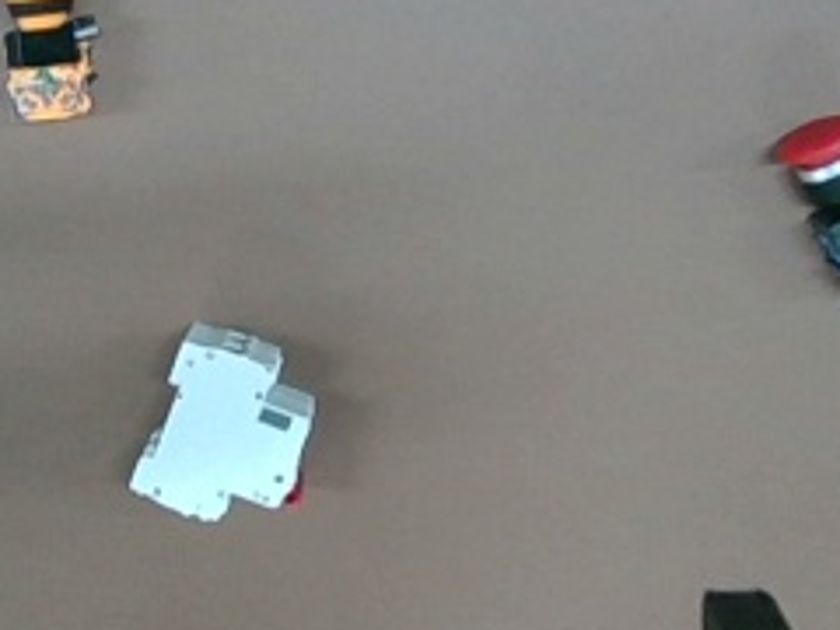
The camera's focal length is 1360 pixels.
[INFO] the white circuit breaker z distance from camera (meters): 0.597
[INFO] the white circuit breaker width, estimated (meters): 0.060
